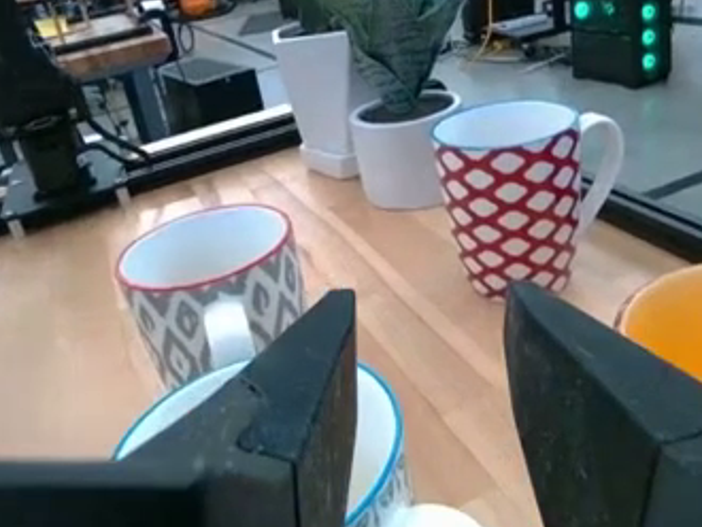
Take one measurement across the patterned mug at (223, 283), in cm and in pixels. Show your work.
Real span ≈ 7.7 cm
Edge pixels: (134, 319), (296, 255)
Span in the image = √((296 − 134)² + (319 − 255)²) = 174 px
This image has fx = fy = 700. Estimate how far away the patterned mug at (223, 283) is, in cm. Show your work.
Depth = focal length × real span / span in the image = 700 × 7.7 / 174 = 31.0 cm
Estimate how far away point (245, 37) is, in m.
4.18
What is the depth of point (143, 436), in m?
0.21
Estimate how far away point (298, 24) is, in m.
0.66
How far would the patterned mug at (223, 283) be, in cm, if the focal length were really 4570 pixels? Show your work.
Depth = focal length × real span / span in the image = 4570 × 7.7 / 174 = 202.2 cm
